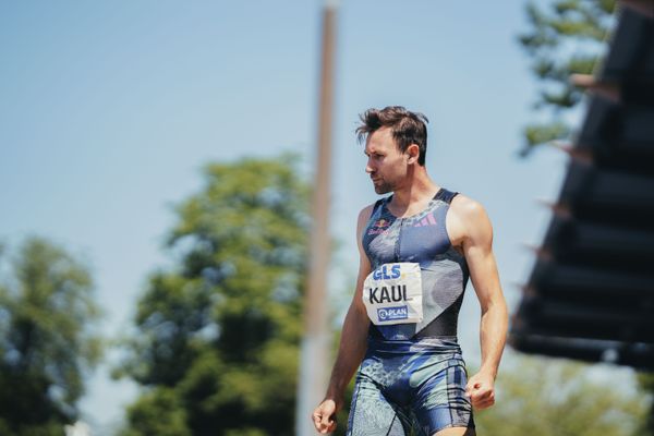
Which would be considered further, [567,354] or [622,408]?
[622,408]

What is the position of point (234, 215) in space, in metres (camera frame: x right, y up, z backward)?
(-4.11, 0.12, -53.53)

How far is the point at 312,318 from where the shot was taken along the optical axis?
1040 cm

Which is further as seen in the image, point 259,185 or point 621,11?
point 259,185

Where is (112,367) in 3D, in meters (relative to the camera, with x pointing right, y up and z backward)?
(-9.63, -6.74, -54.00)

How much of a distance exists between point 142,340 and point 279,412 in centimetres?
744

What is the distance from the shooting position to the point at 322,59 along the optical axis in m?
10.6

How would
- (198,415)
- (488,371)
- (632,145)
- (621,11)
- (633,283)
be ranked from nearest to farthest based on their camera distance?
(488,371) < (621,11) < (632,145) < (633,283) < (198,415)

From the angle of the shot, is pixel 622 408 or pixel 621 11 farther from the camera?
pixel 622 408

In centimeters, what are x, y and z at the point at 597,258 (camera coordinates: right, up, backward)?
(339, -51, -1504)

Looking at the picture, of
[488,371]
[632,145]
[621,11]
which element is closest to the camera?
[488,371]

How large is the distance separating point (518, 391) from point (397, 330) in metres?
60.6

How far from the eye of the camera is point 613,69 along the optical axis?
36.7ft

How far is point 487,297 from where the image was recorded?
5.34 metres

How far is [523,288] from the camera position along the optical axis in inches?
642

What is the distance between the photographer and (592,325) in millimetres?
17188

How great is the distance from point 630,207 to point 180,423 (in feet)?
130

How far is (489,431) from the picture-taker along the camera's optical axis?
2576 inches

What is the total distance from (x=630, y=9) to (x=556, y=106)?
24.3 metres

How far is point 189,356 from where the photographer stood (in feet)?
176

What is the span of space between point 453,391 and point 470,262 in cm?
58

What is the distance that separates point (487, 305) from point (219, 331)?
48.6 m

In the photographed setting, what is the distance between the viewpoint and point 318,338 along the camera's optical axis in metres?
10.1
